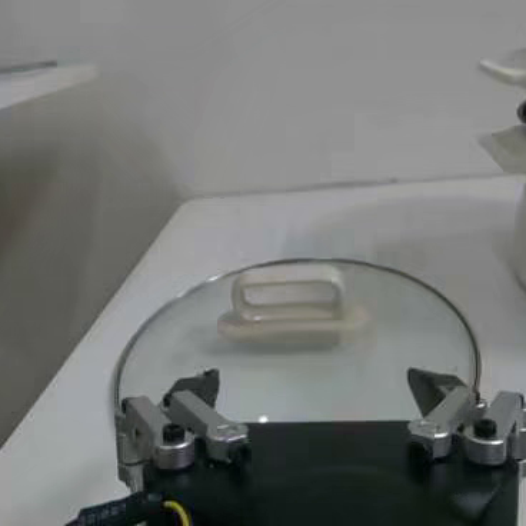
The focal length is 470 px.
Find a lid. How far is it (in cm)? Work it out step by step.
Location: (312, 330)
Edges: (130, 340), (475, 340)
Size in pixels = 475 − 130 = 345 px
Actual size ≈ 29.1 cm
Depth = focal length × actual size ÷ size in pixels = 470 × 29.1 ÷ 345 = 39.6 cm
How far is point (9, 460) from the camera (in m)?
0.31
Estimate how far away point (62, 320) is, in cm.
85.5
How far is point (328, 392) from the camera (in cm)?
33.8
